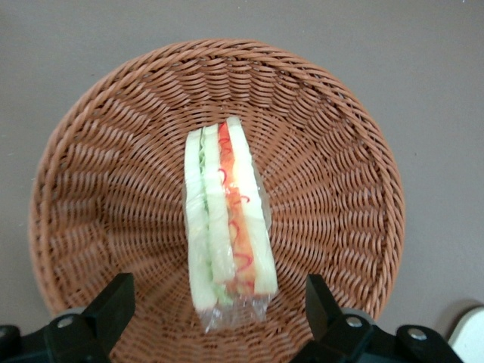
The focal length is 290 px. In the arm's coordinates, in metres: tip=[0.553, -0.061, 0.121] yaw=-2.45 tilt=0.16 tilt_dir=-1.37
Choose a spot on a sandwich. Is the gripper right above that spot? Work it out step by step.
Sandwich: at (227, 219)
Where the gripper would land: (222, 277)
Offset right in the picture ≈ 0.003 m
Offset up in the picture ≈ 0.031 m
Picture right, in the arm's axes = (cos(yaw), sin(yaw)) = (cos(-2.45), sin(-2.45)) = (-0.770, -0.638)
Picture up, in the arm's axes = (-sin(yaw), cos(yaw)) = (0.638, -0.770)
Move = offset right × picture right + offset up × picture up = 0.003 × (-0.770, -0.638) + 0.031 × (0.638, -0.770) = (0.017, -0.026) m
Target = tip + move = (0.553, -0.061) + (0.017, -0.026) = (0.570, -0.087) m
Length of the move = √(0.017² + (-0.026)²) = 0.031 m
Lined up (within 0.02 m)? 0.031 ≥ 0.02, so no
